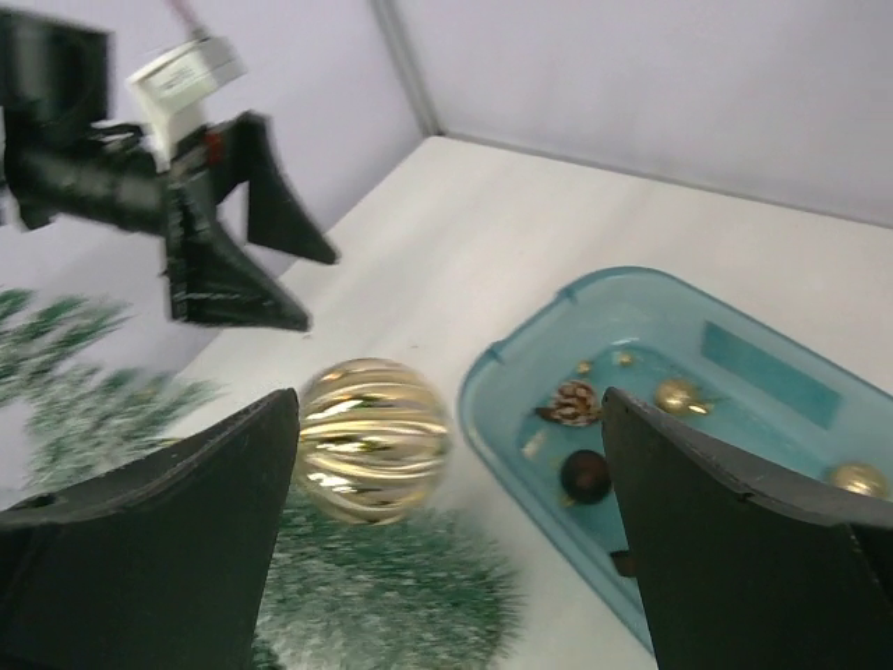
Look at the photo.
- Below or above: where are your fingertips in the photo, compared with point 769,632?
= above
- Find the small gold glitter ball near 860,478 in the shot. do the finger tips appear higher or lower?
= higher
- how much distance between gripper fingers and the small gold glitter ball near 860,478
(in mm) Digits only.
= 418
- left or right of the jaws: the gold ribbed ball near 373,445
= left
